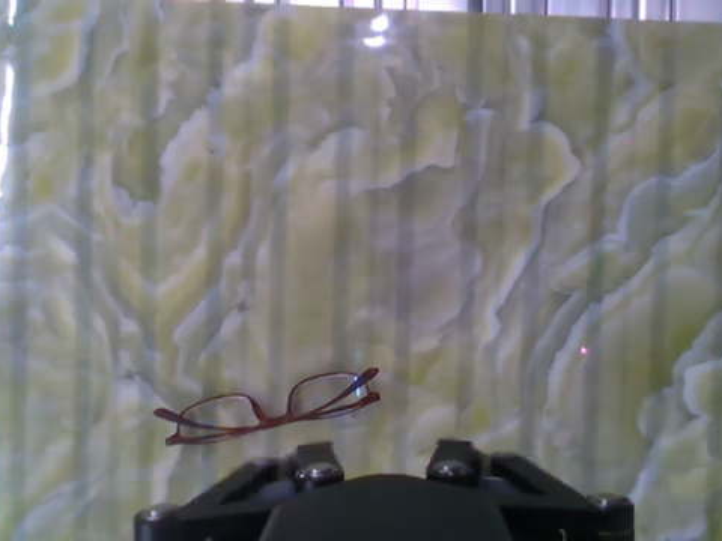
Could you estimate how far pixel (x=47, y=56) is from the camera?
Close to 43.1 cm.
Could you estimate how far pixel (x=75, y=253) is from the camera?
Close to 43.6 cm.
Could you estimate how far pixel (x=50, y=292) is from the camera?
Close to 43.8 cm.
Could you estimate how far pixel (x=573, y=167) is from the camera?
Close to 41.9 cm.
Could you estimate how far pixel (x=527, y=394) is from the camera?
Close to 42.7 cm.
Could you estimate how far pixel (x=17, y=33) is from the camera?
Close to 43.1 cm.
